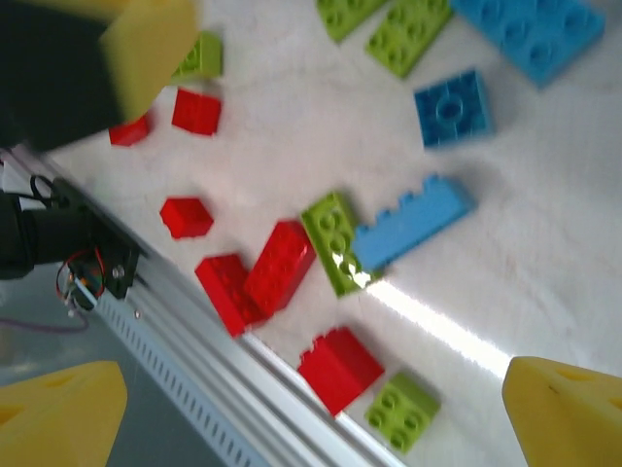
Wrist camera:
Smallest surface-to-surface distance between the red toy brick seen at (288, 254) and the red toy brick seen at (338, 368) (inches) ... 1.5
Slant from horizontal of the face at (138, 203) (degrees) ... 0
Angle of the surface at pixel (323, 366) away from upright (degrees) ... 89
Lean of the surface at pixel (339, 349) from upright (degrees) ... 2
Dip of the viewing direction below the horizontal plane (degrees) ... 55
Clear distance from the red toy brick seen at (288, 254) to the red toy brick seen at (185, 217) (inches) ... 2.7
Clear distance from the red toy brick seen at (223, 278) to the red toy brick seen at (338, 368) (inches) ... 1.9
